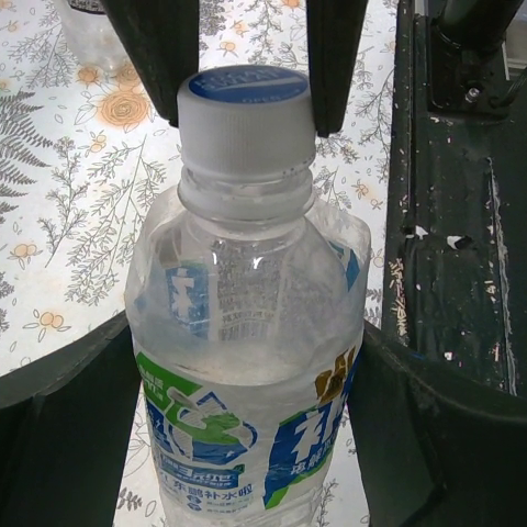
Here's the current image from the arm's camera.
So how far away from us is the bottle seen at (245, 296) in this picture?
Around 0.10 metres

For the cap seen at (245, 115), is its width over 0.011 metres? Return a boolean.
True

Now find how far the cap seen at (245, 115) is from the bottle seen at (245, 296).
Around 0.04 metres

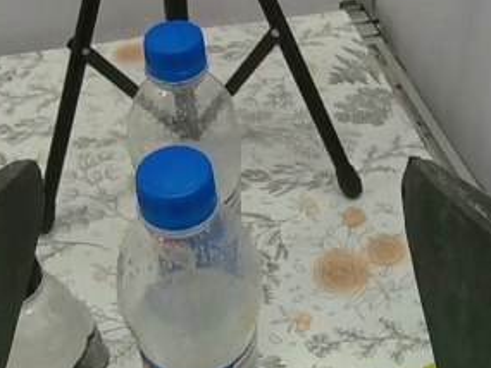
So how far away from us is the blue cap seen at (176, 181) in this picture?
Around 0.25 metres

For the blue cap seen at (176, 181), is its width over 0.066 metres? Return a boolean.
False

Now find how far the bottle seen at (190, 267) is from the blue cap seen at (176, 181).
Around 0.04 metres

